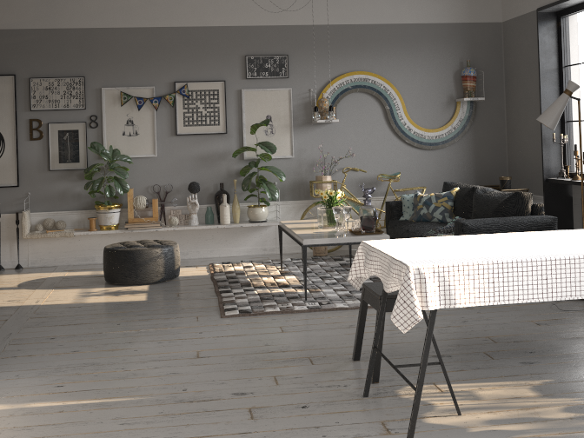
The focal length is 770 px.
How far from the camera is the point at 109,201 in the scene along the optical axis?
27.4 ft

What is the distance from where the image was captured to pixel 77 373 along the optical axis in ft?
15.0

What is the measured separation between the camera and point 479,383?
4.18 metres

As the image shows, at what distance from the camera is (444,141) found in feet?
29.7

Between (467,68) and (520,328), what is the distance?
4424 millimetres

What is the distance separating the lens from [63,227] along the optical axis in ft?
27.5

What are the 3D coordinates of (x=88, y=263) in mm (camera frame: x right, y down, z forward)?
(-2257, 489, 8593)

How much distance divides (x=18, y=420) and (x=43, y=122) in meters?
5.17

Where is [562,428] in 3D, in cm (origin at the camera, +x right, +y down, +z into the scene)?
(119, 92, 354)

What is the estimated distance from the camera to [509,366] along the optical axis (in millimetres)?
4463

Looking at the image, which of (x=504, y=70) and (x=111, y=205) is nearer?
(x=111, y=205)

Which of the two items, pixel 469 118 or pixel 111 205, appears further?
pixel 469 118

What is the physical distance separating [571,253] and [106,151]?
5695 millimetres

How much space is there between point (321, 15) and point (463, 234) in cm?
357

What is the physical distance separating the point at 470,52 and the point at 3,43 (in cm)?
536

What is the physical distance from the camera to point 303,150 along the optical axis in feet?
29.1

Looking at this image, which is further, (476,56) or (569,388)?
(476,56)

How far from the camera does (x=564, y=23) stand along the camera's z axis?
8.08 metres

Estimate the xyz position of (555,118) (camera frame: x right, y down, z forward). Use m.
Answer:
(2.06, -0.78, 5.99)

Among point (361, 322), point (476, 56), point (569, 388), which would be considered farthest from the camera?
point (476, 56)

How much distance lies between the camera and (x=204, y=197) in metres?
8.74

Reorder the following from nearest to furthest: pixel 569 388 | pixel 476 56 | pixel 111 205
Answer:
pixel 569 388 < pixel 111 205 < pixel 476 56

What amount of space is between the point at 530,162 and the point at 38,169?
5474 millimetres
